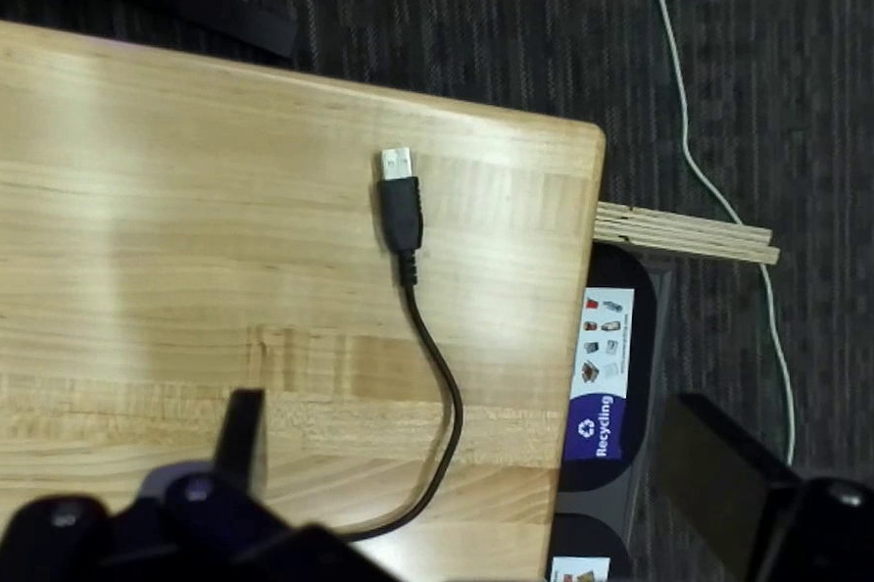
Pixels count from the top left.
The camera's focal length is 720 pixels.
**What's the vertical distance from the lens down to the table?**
29.5 cm.

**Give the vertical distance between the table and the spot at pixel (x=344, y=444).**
0.0 cm.

